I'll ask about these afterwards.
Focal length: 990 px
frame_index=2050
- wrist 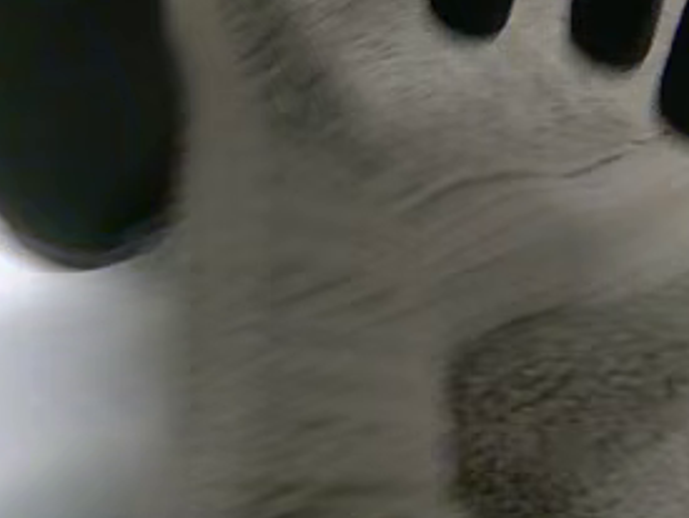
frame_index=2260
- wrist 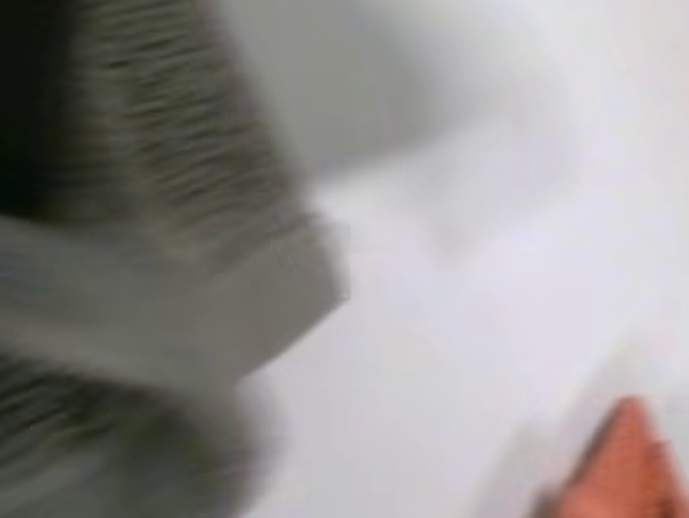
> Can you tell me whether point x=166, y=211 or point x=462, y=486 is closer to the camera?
point x=166, y=211
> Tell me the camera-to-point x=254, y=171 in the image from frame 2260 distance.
0.193 metres
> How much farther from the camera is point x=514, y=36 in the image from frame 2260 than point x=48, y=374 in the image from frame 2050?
0.120 metres
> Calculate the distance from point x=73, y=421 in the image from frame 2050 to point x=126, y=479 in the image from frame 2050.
0.012 metres
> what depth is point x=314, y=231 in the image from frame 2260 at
0.202 metres
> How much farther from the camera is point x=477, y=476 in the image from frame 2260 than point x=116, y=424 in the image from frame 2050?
0.061 metres
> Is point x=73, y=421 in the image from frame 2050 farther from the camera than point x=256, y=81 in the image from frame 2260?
no
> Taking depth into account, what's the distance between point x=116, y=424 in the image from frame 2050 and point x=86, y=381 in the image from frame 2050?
0.009 metres
